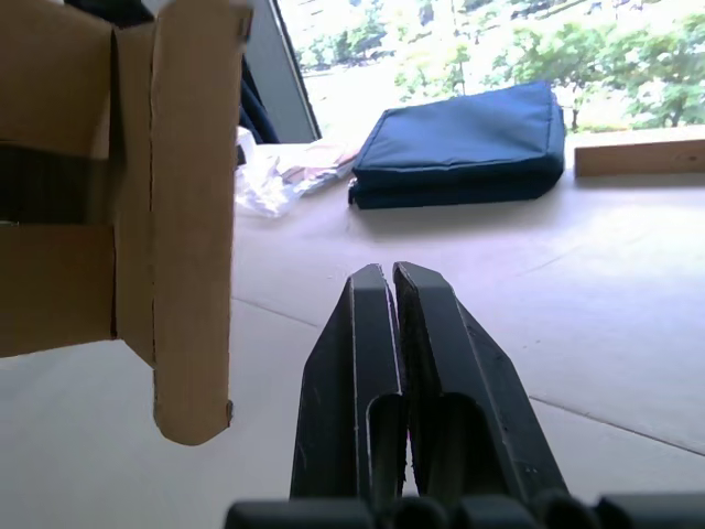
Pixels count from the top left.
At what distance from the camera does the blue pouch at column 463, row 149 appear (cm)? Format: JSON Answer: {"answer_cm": 44.8}
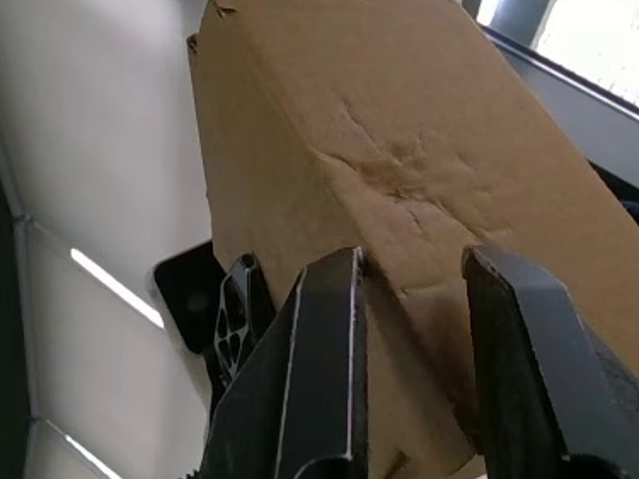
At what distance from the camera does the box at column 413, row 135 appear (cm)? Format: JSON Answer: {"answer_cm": 12.6}
